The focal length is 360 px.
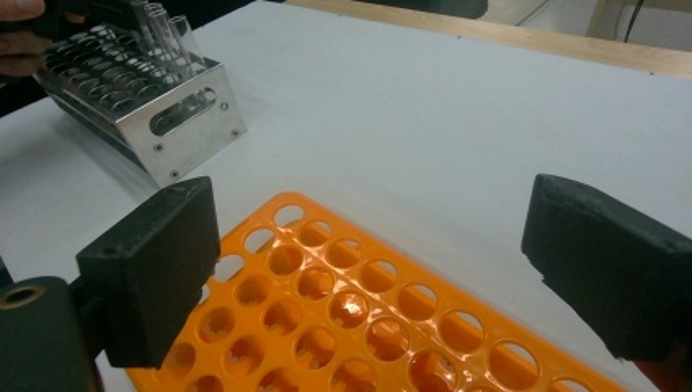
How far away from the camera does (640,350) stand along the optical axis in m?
0.065

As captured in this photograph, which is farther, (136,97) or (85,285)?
(136,97)

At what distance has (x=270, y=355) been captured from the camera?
0.502 ft

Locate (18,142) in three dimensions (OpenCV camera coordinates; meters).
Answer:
(-0.368, -0.061, 0.397)

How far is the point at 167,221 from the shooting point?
7.3cm

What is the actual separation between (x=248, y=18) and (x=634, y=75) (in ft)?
1.736

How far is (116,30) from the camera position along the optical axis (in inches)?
16.14

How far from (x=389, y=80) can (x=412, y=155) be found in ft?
0.425

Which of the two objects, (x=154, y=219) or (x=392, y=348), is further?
(x=392, y=348)

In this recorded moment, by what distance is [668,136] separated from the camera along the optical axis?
278mm

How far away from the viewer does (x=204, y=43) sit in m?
0.534

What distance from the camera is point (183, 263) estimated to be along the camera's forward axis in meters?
0.079

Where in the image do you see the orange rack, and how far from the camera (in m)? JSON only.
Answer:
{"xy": [343, 311], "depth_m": 0.167}

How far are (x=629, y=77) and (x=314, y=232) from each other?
34.9 cm

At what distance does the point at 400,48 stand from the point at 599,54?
22.9 centimetres

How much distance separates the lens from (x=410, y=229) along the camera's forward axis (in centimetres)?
25.0

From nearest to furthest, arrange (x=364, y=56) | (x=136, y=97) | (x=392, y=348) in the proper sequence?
(x=392, y=348) < (x=136, y=97) < (x=364, y=56)

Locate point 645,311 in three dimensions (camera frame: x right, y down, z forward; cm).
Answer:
(5.4, 2.0, 6.3)
